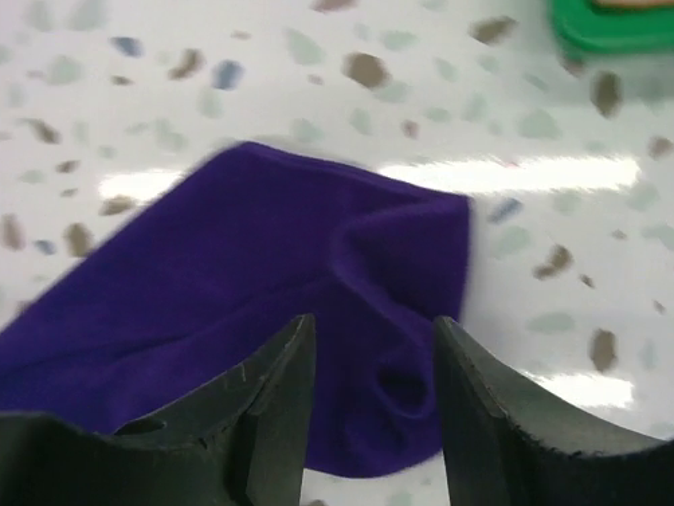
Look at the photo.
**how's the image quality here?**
it's a bit soft and blurry, with bright light reflections showing in the background.

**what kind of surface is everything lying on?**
a shiny white terrazzo-look surface with speckles

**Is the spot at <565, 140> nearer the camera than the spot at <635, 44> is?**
No.

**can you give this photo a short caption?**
gripper above a crumpled purple cloth

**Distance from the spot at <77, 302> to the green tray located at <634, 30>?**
That's roughly 28.3 cm.

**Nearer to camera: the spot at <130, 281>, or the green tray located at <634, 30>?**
The green tray located at <634, 30>.

